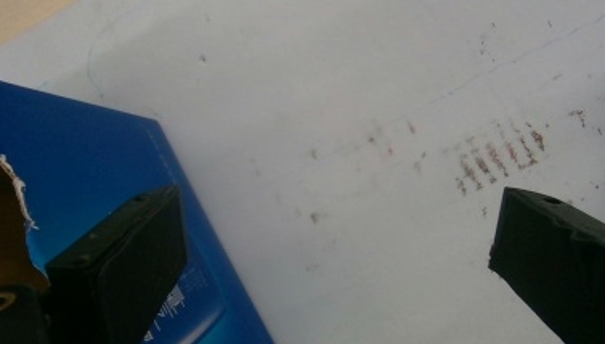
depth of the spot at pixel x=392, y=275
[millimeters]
About 280mm.
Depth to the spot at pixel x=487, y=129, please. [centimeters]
About 26.7cm.
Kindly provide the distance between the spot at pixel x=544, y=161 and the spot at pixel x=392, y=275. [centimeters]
About 14.6cm.
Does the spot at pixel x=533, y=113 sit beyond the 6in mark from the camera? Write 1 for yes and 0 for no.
1
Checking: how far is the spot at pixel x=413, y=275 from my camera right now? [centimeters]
About 27.8cm.
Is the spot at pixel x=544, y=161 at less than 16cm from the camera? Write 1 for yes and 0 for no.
0
